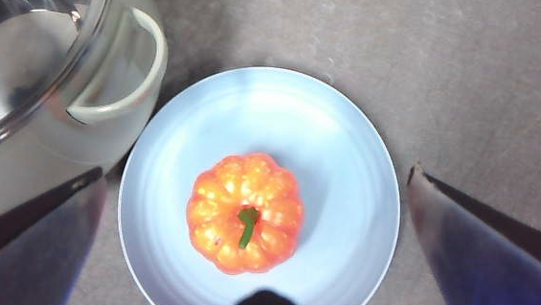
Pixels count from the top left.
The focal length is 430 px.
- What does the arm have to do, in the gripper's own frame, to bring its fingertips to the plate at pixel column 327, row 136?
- Right by 5.6 cm, down by 8.3 cm and forward by 19.3 cm.
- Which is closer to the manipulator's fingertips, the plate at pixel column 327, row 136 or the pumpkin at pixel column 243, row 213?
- The pumpkin.
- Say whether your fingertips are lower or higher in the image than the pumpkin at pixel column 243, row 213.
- Higher.
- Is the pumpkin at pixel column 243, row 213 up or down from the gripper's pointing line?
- Down.
